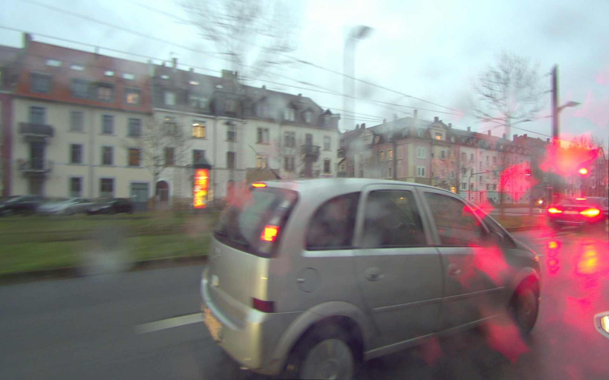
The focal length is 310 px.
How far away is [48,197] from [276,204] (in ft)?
127

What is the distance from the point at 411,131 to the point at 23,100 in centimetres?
5532

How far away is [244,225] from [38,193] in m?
39.2

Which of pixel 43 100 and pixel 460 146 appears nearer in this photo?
pixel 43 100

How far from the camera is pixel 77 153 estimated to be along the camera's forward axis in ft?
107

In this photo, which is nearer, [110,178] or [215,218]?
[215,218]

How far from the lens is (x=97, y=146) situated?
33.3 meters

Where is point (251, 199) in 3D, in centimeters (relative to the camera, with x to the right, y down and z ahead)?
(-36, 5, 203)

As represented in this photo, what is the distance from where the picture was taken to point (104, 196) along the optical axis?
111ft

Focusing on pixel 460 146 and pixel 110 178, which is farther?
pixel 460 146

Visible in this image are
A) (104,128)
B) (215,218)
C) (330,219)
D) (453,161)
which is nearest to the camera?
(215,218)

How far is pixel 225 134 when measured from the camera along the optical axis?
133 ft

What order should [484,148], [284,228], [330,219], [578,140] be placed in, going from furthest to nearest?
[484,148], [578,140], [330,219], [284,228]

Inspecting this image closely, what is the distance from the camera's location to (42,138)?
3098 cm

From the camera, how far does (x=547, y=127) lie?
58.1ft

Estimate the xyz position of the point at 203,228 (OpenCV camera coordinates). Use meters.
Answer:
(-0.60, 0.20, 1.82)

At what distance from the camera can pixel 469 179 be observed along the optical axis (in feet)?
224

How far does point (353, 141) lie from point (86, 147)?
2793 centimetres

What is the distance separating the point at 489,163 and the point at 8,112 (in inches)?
3281

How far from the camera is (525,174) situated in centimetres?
4450

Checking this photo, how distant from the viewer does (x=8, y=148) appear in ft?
97.1

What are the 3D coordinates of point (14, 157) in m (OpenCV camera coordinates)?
(-27.92, -3.21, 29.84)

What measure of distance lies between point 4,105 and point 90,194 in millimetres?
10472
